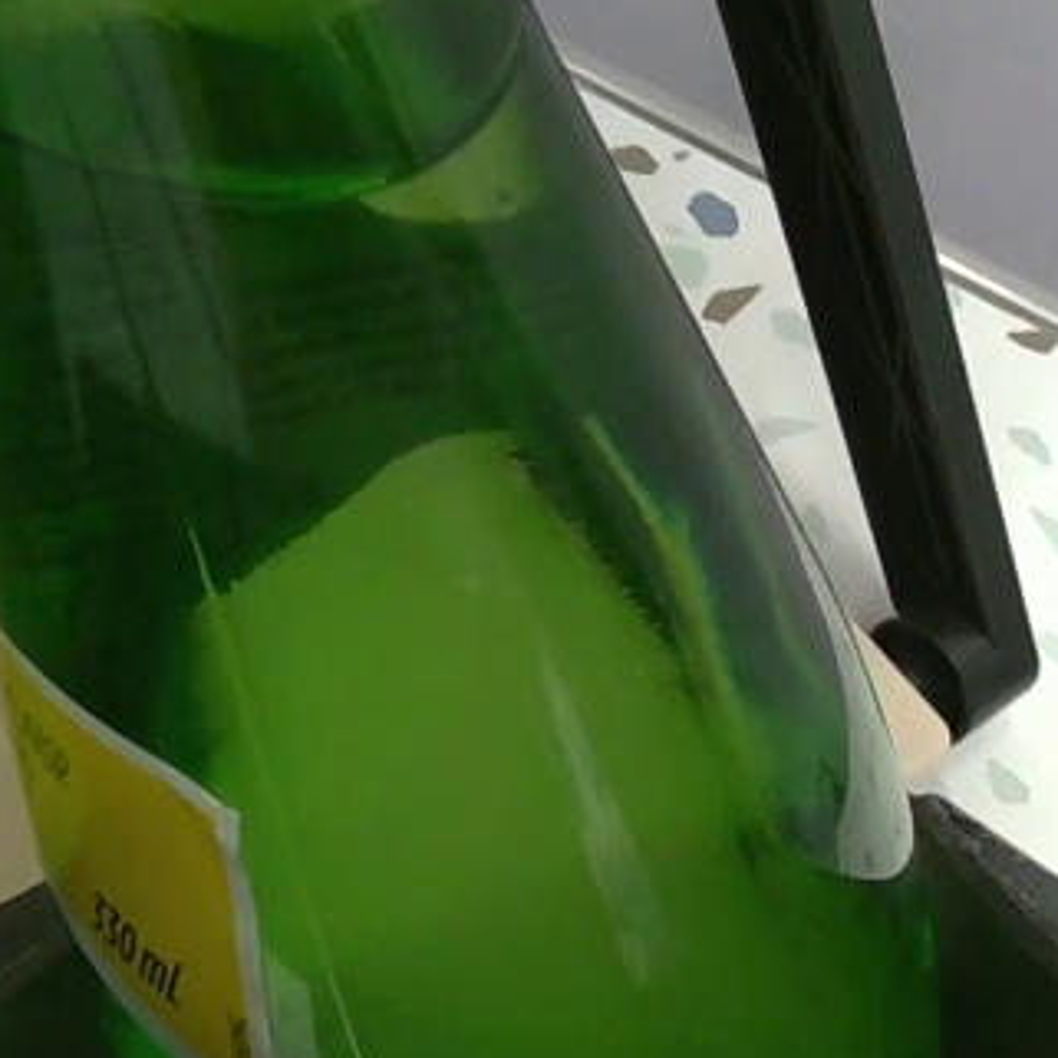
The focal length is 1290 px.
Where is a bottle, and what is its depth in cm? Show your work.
Position in the image: (466, 792)
Endpoints: (1, 674), (766, 472)
Span in the image = sqrt((766 - 1)^2 + (674 - 472)^2) = 791 px
Real span: about 5.2 cm
Distance from the camera = focal length * real span / span in the image = 1290 * 5.2 / 791 = 8.5 cm
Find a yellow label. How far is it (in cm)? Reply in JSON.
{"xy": [136, 845], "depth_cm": 7.8}
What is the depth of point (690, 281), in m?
0.307
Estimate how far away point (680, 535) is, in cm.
8.4
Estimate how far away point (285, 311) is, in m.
0.070
